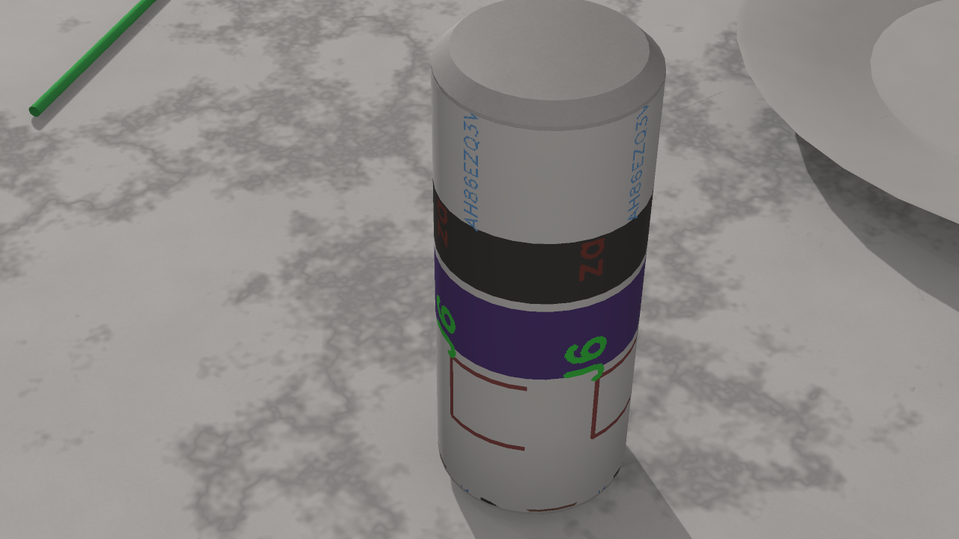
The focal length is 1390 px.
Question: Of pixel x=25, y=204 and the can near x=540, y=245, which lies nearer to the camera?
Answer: the can near x=540, y=245

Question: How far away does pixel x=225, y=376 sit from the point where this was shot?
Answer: Around 42.0cm.

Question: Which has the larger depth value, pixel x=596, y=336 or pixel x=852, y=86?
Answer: Pixel x=852, y=86 is the farther one.

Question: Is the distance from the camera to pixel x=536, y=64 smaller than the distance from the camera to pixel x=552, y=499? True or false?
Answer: true

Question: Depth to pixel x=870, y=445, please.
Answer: Roughly 40.0cm.

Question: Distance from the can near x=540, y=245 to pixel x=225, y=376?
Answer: approx 14.5cm

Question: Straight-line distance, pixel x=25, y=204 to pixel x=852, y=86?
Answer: Approximately 30.9cm.

